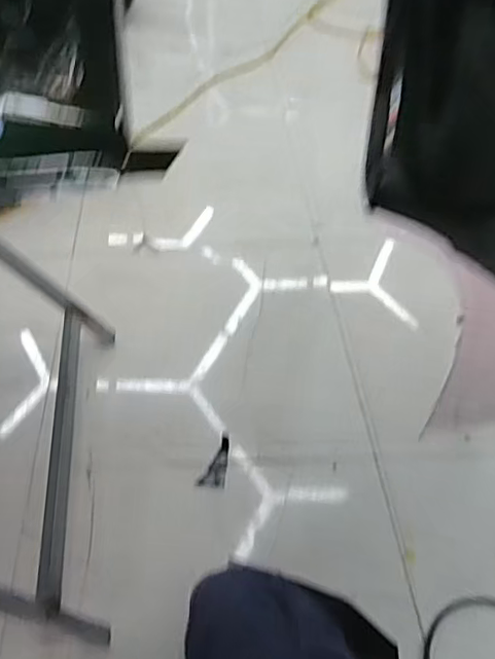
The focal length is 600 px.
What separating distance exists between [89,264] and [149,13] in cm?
165.1

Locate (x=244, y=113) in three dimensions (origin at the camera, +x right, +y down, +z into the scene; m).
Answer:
(-0.016, -0.575, 1.589)

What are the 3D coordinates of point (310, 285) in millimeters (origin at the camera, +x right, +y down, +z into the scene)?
(134, -102, 1390)

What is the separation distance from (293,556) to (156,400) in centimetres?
36.9

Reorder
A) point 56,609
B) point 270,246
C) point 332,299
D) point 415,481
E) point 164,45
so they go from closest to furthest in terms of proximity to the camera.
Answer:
1. point 56,609
2. point 415,481
3. point 332,299
4. point 270,246
5. point 164,45

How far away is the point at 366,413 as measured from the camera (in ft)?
3.699

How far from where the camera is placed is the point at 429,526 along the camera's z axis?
3.294ft

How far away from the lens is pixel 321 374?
1.195m

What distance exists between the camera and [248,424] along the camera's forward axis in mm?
1120

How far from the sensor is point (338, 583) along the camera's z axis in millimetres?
943

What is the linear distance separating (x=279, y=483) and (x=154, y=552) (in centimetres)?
23.8

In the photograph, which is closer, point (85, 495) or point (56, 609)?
point (56, 609)

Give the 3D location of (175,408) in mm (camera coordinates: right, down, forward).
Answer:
(-141, 149, 1123)

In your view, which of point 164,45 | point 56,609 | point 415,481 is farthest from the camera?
point 164,45

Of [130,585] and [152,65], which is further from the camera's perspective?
[152,65]

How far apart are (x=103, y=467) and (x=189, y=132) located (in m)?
0.992

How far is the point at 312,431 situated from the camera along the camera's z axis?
1.111 m

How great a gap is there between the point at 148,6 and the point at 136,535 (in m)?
2.340

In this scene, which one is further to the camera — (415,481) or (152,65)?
(152,65)

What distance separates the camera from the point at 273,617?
0.661 metres

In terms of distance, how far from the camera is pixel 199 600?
2.534ft

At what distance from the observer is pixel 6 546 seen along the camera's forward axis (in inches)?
36.53

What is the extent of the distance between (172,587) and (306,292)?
706 mm
